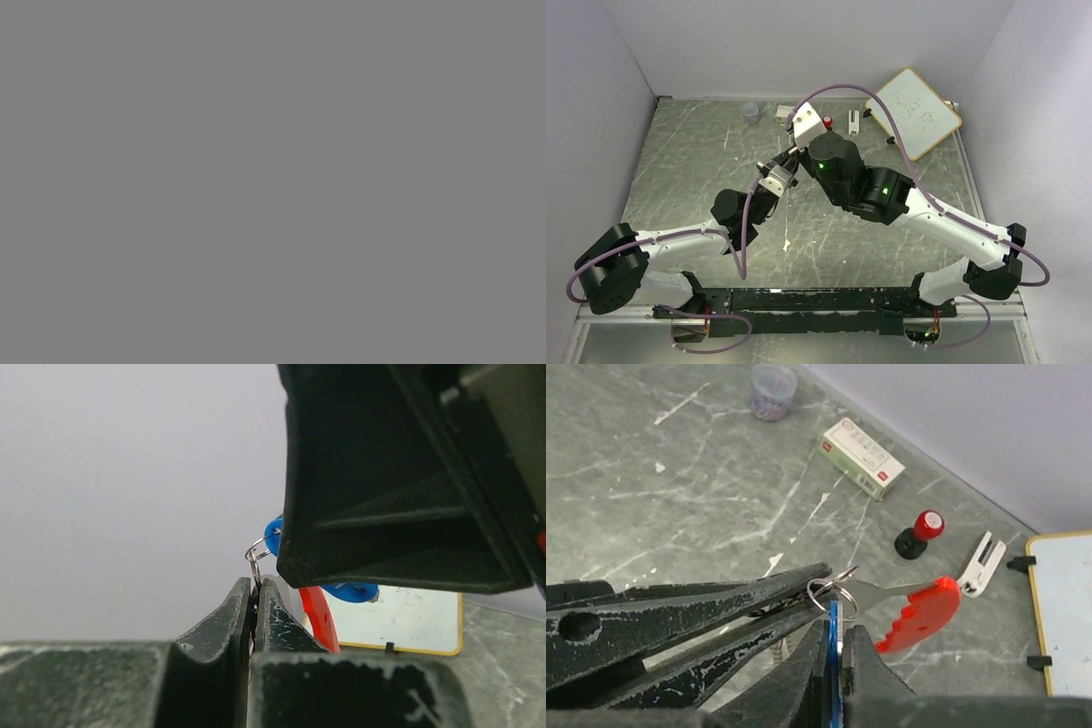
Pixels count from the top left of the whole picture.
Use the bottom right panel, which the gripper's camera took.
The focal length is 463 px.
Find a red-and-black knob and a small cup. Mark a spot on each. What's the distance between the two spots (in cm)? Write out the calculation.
Red-and-black knob: pixel (923, 529), depth ≈ 57.2 cm
Small cup: pixel (772, 390), depth ≈ 59.8 cm
Gap in the image plane ≈ 26.7 cm
Depth gap = 59.8 - 57.2 = 2.6 cm
Distance = sqrt(gap in the image plane^2 + depth gap^2) = sqrt(26.7^2 + 2.6^2) = 26.8 cm
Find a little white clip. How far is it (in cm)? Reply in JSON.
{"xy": [982, 563], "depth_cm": 63.7}
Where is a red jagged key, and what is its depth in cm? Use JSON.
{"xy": [920, 615], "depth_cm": 22.7}
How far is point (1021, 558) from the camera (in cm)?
66.1
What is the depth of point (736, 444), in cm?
60.3
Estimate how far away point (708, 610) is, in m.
0.134
